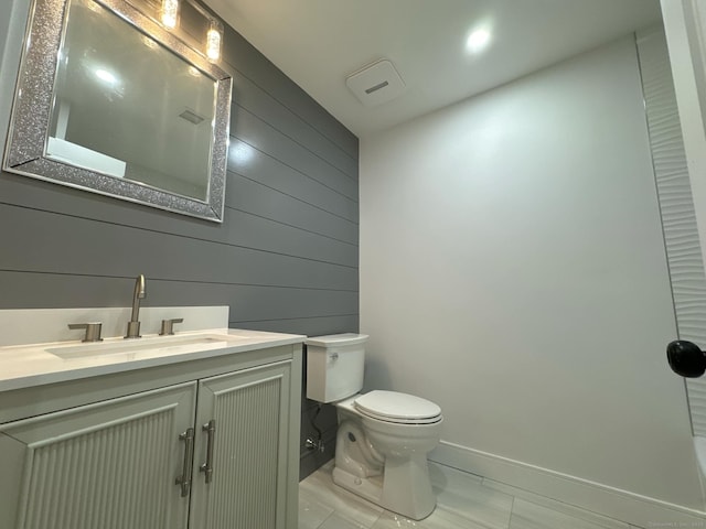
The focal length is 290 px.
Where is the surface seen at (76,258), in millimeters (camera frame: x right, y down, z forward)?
(-884, -19, 931)

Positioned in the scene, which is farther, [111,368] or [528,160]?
[528,160]

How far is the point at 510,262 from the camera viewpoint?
1692 mm

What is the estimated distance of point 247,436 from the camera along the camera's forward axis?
896 mm

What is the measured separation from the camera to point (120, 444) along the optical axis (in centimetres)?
63

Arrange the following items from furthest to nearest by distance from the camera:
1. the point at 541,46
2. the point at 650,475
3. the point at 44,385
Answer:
the point at 541,46
the point at 650,475
the point at 44,385

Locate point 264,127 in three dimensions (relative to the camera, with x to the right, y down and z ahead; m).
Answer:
(-0.49, -0.75, 1.59)

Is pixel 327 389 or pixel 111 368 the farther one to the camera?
pixel 327 389

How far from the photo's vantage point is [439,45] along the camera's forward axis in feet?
5.07

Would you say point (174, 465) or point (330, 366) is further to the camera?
point (330, 366)

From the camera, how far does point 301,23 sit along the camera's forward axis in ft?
4.72

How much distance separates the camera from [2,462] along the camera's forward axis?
19.1 inches

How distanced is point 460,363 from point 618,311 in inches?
32.3

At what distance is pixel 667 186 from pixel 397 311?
1.50 metres

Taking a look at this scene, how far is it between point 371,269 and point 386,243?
0.76 feet

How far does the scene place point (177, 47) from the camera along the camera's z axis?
1240mm

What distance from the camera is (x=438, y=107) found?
6.63 feet

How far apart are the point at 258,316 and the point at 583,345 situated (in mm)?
1643

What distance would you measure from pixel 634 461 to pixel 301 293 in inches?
70.5

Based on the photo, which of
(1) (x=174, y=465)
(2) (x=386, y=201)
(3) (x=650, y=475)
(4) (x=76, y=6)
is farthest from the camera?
(2) (x=386, y=201)

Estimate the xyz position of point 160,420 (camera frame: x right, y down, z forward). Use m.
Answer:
(-0.46, 0.38, 0.70)

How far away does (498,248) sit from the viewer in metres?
1.74

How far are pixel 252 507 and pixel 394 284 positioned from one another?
1.47 m
